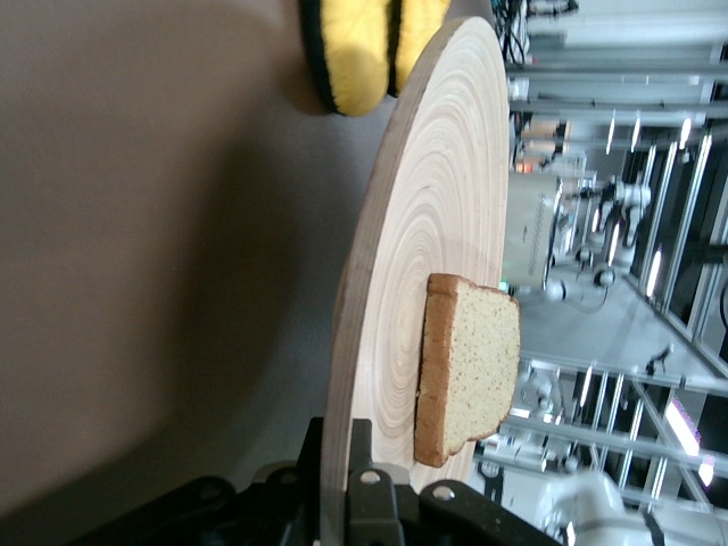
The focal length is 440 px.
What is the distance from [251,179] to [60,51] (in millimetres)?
79

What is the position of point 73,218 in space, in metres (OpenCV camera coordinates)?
(-0.070, -0.014, 0.104)

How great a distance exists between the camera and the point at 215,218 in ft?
0.504

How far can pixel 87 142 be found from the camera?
105mm

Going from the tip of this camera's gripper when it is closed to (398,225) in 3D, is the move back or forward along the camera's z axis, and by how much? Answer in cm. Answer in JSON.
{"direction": "forward", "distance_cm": 2.5}

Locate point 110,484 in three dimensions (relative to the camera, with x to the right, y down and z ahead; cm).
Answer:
(-7.3, 5.9, 12.4)

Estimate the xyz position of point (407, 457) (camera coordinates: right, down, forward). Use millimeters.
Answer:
(23, 101, 247)

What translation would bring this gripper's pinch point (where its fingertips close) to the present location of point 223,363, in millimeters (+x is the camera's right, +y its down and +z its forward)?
(-45, -30, 4)

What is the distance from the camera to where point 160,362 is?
0.137 m

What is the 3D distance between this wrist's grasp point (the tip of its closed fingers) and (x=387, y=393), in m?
0.048

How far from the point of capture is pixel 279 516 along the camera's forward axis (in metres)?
0.094

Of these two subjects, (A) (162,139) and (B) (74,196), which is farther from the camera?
(A) (162,139)

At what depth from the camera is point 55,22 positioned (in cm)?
9.5

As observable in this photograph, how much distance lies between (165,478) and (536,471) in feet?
3.161

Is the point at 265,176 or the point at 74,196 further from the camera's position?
the point at 265,176

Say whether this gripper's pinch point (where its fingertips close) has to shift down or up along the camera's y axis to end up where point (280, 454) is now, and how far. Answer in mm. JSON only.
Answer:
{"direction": "down", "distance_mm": 27}

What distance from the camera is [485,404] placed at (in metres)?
0.300

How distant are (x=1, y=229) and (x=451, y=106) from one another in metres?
0.183

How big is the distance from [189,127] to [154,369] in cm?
7.5

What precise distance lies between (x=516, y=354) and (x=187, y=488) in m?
0.281

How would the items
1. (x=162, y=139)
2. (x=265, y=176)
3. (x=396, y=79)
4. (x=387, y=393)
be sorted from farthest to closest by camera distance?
1. (x=396, y=79)
2. (x=387, y=393)
3. (x=265, y=176)
4. (x=162, y=139)

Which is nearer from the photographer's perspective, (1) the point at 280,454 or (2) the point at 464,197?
(1) the point at 280,454

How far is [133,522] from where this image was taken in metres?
0.098

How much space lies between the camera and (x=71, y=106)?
100mm

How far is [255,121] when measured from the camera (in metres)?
0.169

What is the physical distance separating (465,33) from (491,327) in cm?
18.3

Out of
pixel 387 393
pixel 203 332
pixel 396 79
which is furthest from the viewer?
pixel 396 79
